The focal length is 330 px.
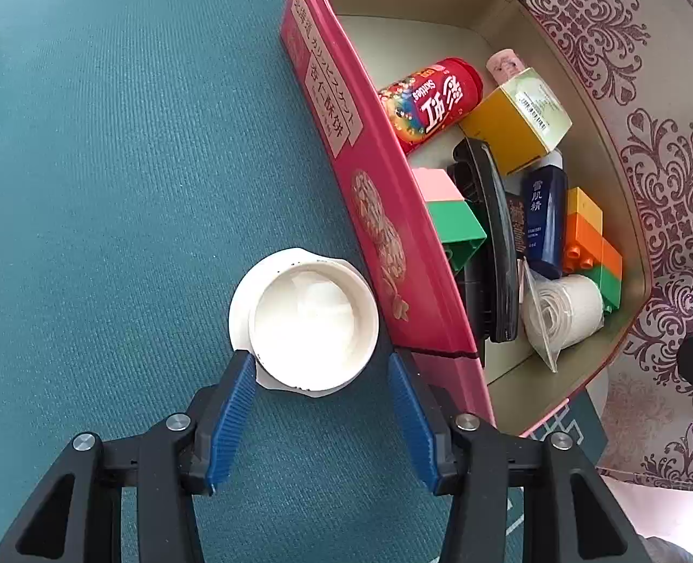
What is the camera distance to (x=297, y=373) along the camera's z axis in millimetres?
115

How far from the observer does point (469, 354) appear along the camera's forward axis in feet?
0.305

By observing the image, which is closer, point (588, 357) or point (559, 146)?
point (588, 357)

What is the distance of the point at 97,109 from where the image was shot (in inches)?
4.82

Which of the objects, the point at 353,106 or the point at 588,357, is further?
the point at 588,357

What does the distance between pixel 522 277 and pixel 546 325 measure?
0.028m

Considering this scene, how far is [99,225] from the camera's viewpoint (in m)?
0.120

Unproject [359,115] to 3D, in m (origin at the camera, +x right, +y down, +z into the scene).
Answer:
(0.005, -0.057, 0.105)

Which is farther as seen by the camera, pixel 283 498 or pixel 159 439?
pixel 283 498

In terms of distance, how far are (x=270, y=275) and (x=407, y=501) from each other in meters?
0.130

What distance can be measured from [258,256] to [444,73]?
5.25 inches

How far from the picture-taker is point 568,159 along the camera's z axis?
0.625 ft

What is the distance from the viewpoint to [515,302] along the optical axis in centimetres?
12.9

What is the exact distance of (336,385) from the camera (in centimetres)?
11.7

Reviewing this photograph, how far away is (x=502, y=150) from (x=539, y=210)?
39mm

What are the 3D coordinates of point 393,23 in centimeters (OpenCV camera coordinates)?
(3.7, -17.8, 17.8)

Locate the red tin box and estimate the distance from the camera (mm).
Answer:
(379, 193), 112 mm

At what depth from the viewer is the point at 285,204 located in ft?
0.478

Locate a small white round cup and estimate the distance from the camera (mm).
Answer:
(306, 326), 120 mm
